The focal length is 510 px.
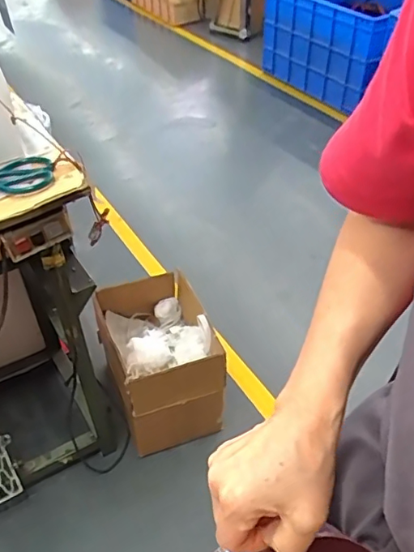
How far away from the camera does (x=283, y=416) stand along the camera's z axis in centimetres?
32.9

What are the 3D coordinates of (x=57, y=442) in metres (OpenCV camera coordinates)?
(-0.398, 0.444, 1.277)

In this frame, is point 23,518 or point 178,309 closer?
point 23,518

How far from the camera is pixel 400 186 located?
31.2cm

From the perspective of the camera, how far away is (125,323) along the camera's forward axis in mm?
1453

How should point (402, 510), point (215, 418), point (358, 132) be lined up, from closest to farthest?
point (402, 510) < point (358, 132) < point (215, 418)

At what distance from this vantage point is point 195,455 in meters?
1.360

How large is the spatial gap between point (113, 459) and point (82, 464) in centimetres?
8.5

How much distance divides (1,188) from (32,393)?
0.886 meters

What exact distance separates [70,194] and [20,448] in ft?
2.500

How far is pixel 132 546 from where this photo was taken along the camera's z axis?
1208 mm

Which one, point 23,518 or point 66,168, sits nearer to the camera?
point 66,168

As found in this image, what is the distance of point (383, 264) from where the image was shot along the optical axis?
362 mm

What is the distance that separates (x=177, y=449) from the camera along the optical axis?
136.2cm

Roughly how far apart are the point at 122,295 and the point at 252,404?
0.479m

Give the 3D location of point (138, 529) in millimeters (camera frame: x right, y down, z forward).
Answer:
(-179, 663, 1237)

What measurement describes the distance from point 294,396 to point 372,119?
16.9 cm

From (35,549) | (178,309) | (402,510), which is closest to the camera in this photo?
(402,510)

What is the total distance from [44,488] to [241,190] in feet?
5.613

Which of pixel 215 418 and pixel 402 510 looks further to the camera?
pixel 215 418

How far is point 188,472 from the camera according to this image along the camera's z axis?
1337mm

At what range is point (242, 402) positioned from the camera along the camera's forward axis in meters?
1.423

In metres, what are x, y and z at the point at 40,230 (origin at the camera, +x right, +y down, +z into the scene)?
(-0.265, -0.069, 0.807)
